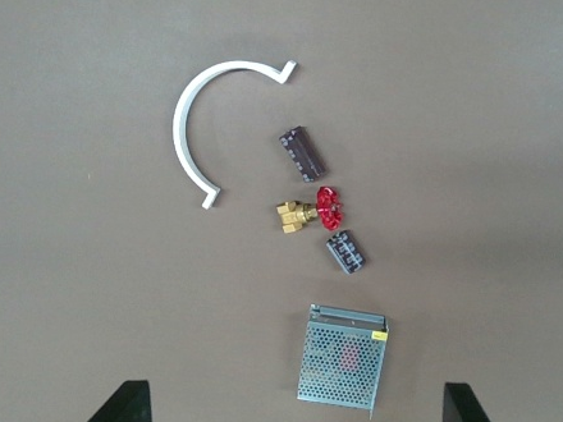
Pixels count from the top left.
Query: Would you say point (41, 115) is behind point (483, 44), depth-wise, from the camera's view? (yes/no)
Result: Yes.
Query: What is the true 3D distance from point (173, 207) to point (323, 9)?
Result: 0.297 metres
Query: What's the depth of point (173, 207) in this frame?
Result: Around 0.635 metres.
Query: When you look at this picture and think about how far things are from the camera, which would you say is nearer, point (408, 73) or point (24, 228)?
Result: Point (408, 73) is in front.
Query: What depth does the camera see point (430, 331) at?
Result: Its depth is about 0.625 metres.
